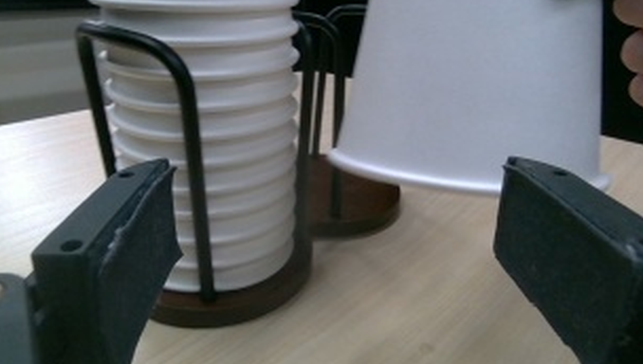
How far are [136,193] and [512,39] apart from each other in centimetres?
10.4

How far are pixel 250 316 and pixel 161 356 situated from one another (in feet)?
0.14

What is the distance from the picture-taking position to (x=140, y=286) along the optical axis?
0.08 meters

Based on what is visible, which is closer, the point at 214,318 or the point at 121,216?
the point at 121,216

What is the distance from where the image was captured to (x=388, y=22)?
0.14 meters

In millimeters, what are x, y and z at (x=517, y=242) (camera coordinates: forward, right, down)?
(93, 38, 12)

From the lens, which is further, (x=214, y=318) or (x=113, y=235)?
(x=214, y=318)

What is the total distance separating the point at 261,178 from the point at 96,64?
88 millimetres

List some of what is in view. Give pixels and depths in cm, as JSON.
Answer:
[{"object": "white paper cup", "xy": [481, 41], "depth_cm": 12.6}]

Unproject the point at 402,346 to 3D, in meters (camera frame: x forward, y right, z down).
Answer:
(0.212, 0.036, 0.073)

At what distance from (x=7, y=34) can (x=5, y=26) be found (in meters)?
0.02

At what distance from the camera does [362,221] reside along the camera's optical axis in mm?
288

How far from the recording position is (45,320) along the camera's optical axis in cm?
6.1

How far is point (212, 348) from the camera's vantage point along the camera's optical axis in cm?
20.3

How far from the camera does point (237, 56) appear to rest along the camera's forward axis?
171 mm

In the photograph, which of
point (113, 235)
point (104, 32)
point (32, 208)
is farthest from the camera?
point (32, 208)

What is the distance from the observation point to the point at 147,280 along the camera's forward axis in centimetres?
8.3

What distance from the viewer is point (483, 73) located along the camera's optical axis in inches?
4.97
